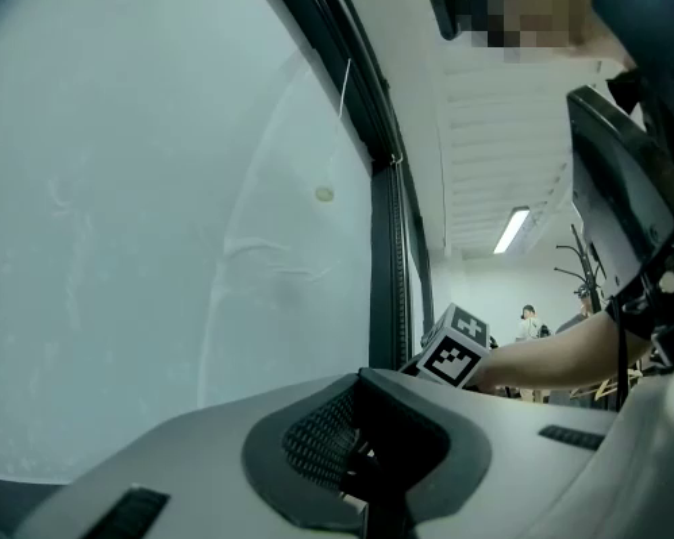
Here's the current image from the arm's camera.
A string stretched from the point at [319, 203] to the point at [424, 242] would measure one hundred ninety-eight centimetres.
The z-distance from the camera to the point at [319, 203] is thirty-two centimetres.
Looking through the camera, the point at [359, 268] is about forty-five centimetres away.
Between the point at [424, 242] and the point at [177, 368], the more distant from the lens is the point at [424, 242].
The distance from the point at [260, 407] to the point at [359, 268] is thirty-nine centimetres.
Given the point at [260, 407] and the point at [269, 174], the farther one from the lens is the point at [269, 174].
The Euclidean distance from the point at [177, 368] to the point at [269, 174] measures twenty-one centimetres.
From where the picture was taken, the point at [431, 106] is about one hundred seven centimetres away.
